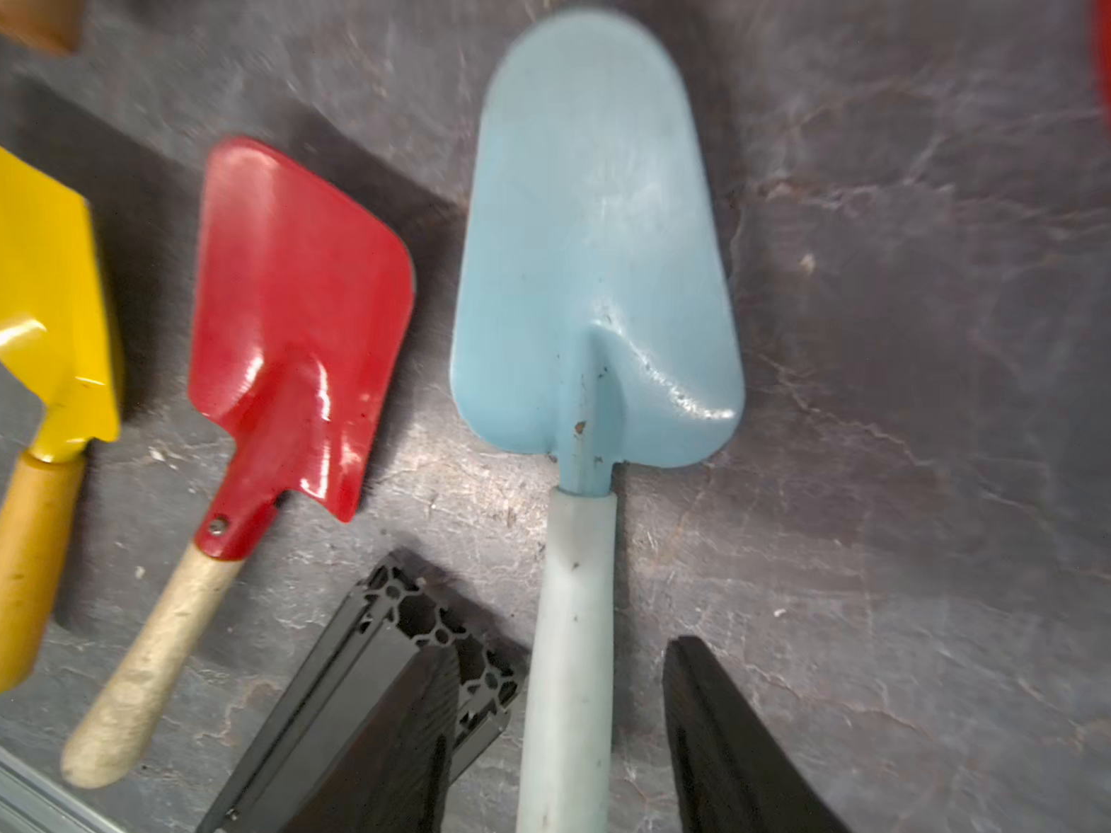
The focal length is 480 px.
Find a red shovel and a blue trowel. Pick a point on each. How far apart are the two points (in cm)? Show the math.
Red shovel: at (303, 269), depth ≈ 13.1 cm
Blue trowel: at (596, 352), depth ≈ 11.8 cm
Gap in the image plane ≈ 8.2 cm
Depth gap = 13.1 − 11.8 = 1.3 cm
Total distance = √(gap in the image plane² + depth gap²) = √(8.2² + 1.3²) = 8.3 cm
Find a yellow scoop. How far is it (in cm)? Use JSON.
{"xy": [11, 228], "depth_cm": 14.9}
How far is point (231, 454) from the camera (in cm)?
16.8
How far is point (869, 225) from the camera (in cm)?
10.5
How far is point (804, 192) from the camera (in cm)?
10.7
